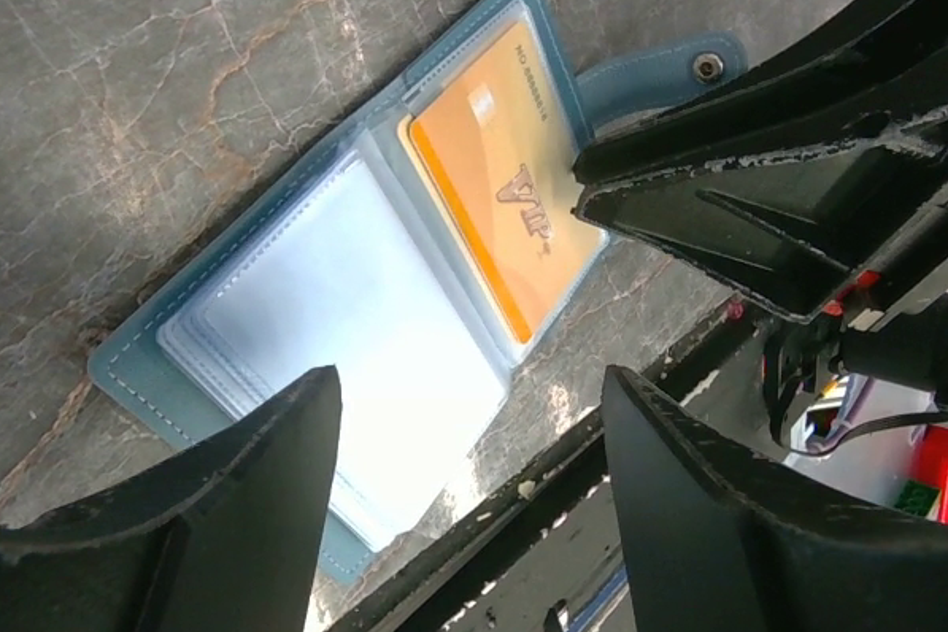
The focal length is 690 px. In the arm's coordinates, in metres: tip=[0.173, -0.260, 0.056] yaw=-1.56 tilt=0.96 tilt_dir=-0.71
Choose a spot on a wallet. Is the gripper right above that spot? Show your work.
Wallet: pixel (396, 272)
Spot straight below the gripper: (370, 348)
Error right in the picture ≈ 0.009 m
Error up in the picture ≈ 0.019 m
Picture right, in the arm's axes = (cos(yaw), sin(yaw)) = (cos(-1.56), sin(-1.56)) = (0.011, -1.000)
Picture up, in the arm's axes = (-sin(yaw), cos(yaw)) = (1.000, 0.011)
Move = error right × picture right + error up × picture up = 0.009 × (0.011, -1.000) + 0.019 × (1.000, 0.011) = (0.019, -0.009) m
Target = tip + move = (0.173, -0.260) + (0.019, -0.009) = (0.192, -0.269) m
Distance to move = √(0.019² + (-0.009)²) = 0.021 m
Lined up (within 0.02 m)? 0.021 ≥ 0.02, so no
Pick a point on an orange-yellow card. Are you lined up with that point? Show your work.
Orange-yellow card: pixel (489, 137)
Spot straight below the gripper: (370, 348)
Error right in the picture ≈ 0.044 m
Error up in the picture ≈ 0.054 m
Picture right, in the arm's axes = (cos(yaw), sin(yaw)) = (cos(-1.56), sin(-1.56)) = (0.011, -1.000)
Picture up, in the arm's axes = (-sin(yaw), cos(yaw)) = (1.000, 0.011)
Move = error right × picture right + error up × picture up = 0.044 × (0.011, -1.000) + 0.054 × (1.000, 0.011) = (0.054, -0.043) m
Target = tip + move = (0.173, -0.260) + (0.054, -0.043) = (0.227, -0.303) m
Distance to move = √(0.054² + (-0.043)²) = 0.069 m
Lined up (within 0.02 m)? 0.069 ≥ 0.02, so no
